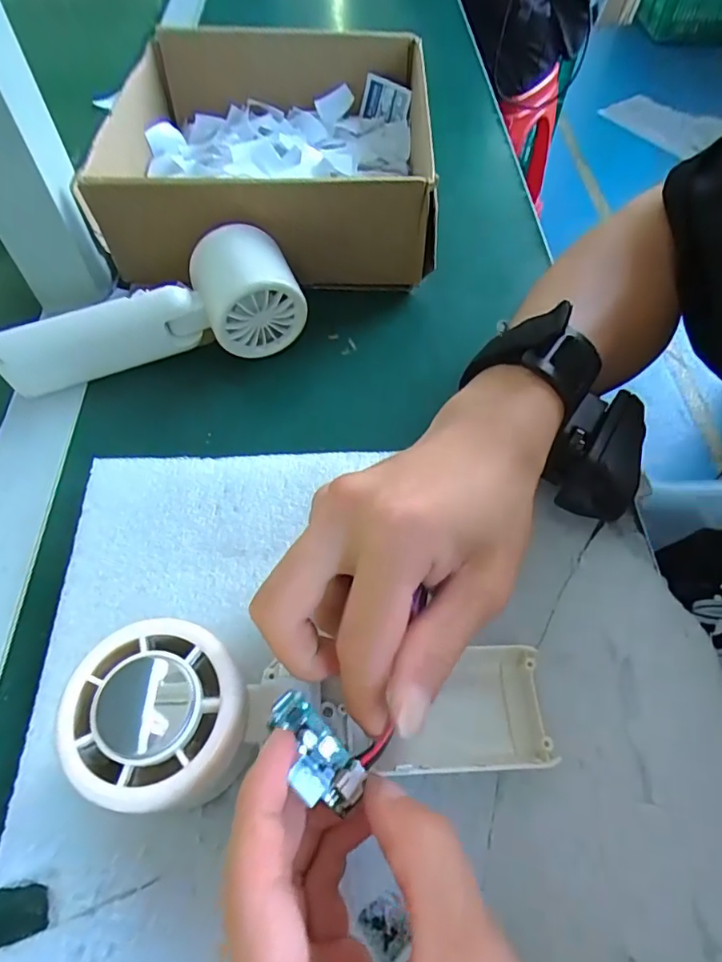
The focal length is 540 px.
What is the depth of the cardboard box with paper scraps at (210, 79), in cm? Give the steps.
Opposite edges: (74, 181), (436, 181)
Actual span ≈ 26.1 cm
Apparent span = 436 − 74 = 362 px
Depth = focal length × actual span / apparent span = 540 × 26.1 / 362 = 38.9 cm
